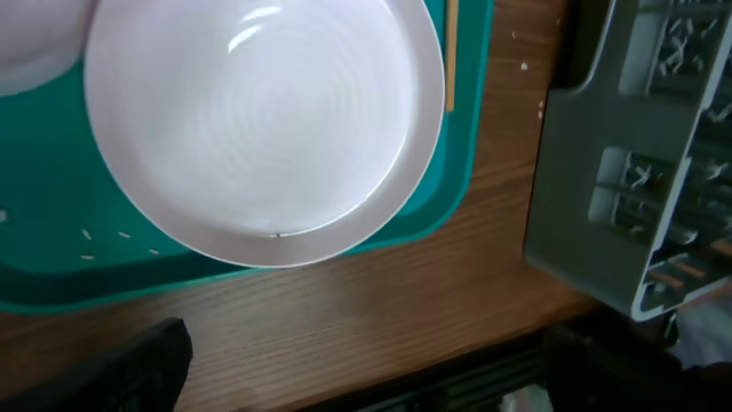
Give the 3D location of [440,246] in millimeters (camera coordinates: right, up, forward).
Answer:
(61, -33, 311)

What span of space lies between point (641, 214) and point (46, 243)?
14.21 inches

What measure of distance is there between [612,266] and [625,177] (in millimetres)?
68

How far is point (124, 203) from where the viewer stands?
19.9 centimetres

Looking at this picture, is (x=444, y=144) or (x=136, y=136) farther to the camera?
(x=444, y=144)

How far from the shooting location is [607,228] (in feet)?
0.91

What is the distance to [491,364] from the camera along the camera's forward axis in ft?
1.25

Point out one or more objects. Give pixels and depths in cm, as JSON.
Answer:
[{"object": "plate", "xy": [264, 127], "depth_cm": 21.3}]

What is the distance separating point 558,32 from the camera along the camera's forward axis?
27.8cm

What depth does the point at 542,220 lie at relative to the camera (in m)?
0.33

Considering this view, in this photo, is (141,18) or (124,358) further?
(141,18)

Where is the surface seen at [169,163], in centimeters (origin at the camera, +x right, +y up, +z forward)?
(-10.7, 2.4, 20.0)

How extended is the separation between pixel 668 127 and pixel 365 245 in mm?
205

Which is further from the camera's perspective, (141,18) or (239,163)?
(239,163)

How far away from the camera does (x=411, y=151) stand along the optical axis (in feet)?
0.83

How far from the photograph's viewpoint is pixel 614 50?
9.64 inches

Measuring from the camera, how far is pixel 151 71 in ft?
0.59

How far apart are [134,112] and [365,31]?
131 millimetres
